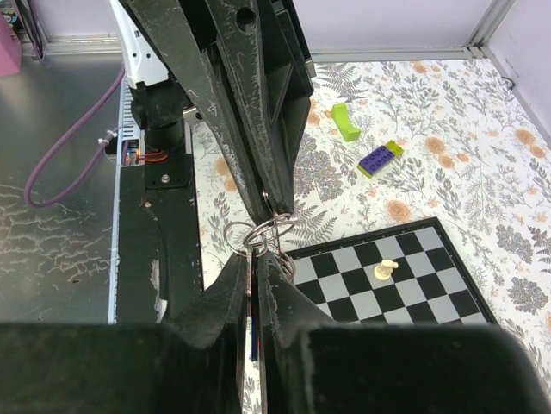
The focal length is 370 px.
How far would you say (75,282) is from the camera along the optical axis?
0.507 meters

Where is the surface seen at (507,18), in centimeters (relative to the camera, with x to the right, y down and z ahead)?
(53.0, -43.1, 88.1)

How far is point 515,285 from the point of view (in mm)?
597

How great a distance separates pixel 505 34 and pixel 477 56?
0.069 meters

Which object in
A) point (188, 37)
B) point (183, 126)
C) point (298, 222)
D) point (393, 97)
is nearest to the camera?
point (188, 37)

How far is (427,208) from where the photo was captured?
2.137ft

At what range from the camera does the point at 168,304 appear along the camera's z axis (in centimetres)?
51.0

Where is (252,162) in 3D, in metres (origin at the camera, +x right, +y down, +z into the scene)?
(-0.010, -0.019, 0.160)

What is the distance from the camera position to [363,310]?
523 mm

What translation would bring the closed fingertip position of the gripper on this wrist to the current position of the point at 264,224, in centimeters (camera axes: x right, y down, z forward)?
(0.4, -1.3, 1.0)

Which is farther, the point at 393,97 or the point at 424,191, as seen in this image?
the point at 393,97

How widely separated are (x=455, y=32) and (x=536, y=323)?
70.5 centimetres

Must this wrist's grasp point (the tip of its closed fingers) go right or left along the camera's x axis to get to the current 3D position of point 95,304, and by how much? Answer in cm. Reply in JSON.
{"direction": "left", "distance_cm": 23.9}

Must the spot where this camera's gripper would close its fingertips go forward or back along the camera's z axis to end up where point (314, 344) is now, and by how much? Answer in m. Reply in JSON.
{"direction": "back", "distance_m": 0.116}

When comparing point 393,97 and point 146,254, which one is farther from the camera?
point 393,97

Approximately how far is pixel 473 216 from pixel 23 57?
35.77 inches

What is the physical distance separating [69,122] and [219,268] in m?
0.391

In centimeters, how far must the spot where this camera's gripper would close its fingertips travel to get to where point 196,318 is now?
7.0

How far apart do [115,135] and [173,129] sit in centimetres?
12.3

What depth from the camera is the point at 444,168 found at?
702 mm

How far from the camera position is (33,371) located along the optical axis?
0.099 feet

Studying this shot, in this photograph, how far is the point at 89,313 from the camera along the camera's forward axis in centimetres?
48.9

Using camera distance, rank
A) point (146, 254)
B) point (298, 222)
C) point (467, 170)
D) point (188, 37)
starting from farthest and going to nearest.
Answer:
point (467, 170) → point (298, 222) → point (146, 254) → point (188, 37)

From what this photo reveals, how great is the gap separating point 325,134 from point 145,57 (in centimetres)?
35.1

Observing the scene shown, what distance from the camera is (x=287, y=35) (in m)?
0.178

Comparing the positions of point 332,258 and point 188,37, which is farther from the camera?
point 332,258

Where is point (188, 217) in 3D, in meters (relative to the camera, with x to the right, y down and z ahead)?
(-0.138, 0.017, 0.583)
